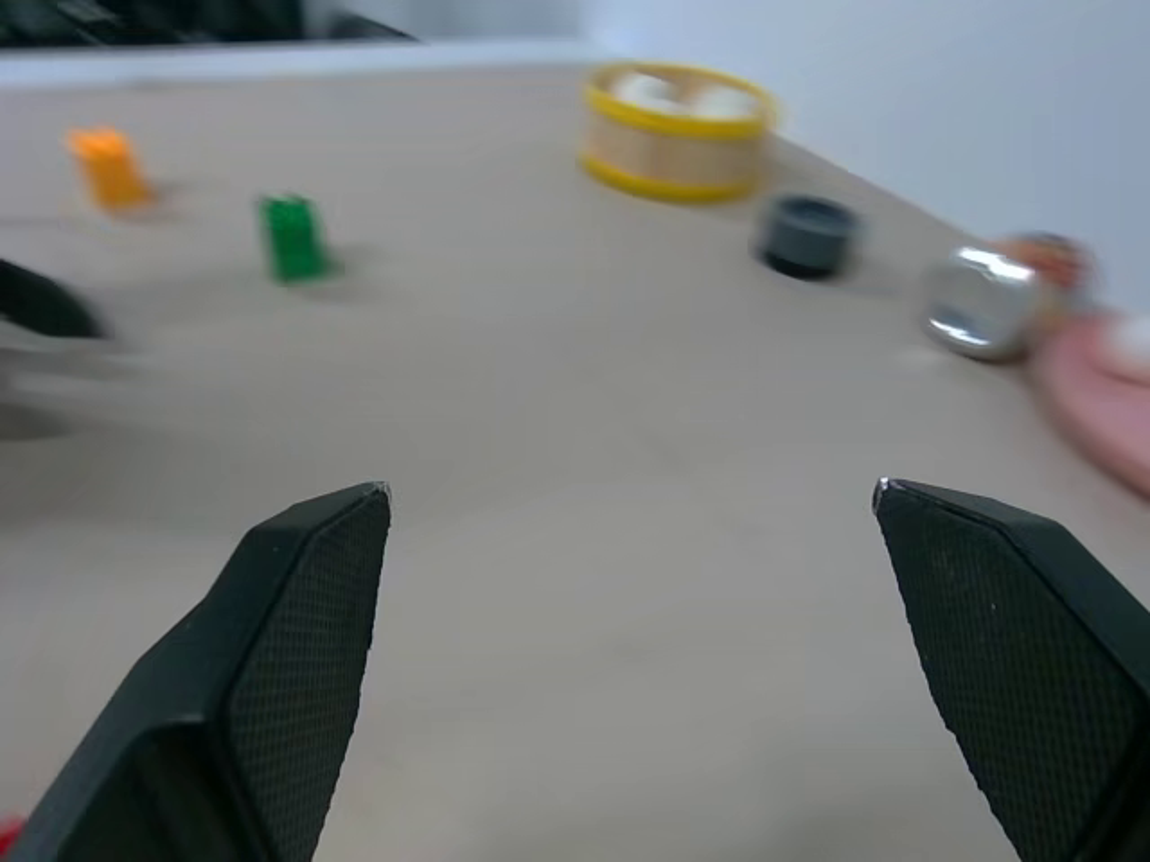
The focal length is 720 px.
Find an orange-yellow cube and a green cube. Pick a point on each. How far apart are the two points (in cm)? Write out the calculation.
Orange-yellow cube: pixel (112, 166), depth: about 45.0 cm
Green cube: pixel (288, 237), depth: about 40.3 cm
Offset across the image: about 14.5 cm
Depth offset = 45.0 - 40.3 = 4.7 cm
Distance = sqrt(offset across the image^2 + depth offset^2) = sqrt(14.5^2 + 4.7^2) = 15.2 cm
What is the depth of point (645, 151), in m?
0.573
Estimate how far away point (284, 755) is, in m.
0.065
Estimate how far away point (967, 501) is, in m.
0.086
